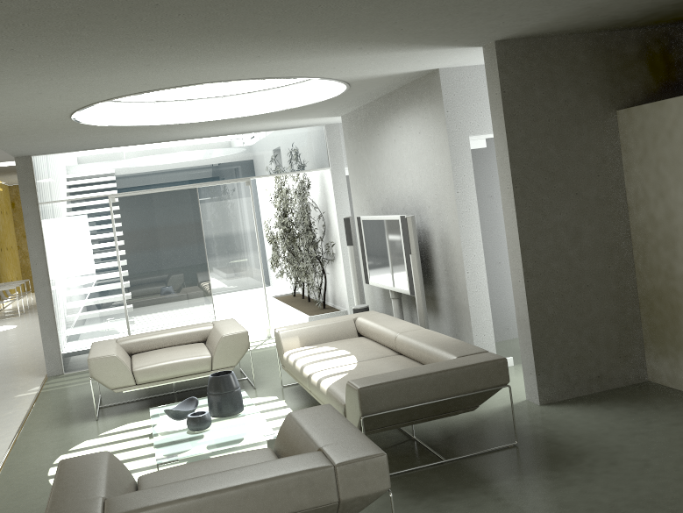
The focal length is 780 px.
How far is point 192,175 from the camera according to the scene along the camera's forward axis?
393 inches

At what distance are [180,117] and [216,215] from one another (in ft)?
7.15

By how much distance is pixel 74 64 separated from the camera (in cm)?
452

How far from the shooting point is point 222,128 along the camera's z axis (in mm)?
9206

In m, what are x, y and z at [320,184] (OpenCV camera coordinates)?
(-0.30, -1.03, 11.12)

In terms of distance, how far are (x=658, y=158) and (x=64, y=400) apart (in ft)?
20.4

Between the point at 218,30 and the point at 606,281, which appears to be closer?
the point at 218,30

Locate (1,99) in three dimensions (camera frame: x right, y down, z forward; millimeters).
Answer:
(-2349, -1085, 5362)

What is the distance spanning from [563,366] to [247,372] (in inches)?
144

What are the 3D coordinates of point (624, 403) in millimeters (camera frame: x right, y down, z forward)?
(2018, 1048, 5561)

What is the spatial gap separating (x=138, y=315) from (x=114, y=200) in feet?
4.82

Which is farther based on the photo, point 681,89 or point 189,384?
point 189,384

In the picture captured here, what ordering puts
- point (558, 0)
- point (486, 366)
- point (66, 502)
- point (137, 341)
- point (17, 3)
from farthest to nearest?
point (137, 341) > point (486, 366) > point (558, 0) > point (66, 502) > point (17, 3)

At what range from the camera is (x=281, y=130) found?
10256 millimetres

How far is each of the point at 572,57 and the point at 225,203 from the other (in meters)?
5.45

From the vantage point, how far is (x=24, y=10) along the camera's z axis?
10.8 feet

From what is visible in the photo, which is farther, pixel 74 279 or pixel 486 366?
pixel 74 279

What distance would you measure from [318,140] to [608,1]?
19.8 feet

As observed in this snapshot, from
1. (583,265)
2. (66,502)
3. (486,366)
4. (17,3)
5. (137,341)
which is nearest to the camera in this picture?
(17,3)

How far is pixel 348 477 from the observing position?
3.47 meters

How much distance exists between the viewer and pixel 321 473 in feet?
11.3

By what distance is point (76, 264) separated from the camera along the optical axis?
31.7 feet

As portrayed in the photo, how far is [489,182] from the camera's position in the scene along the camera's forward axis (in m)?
6.93
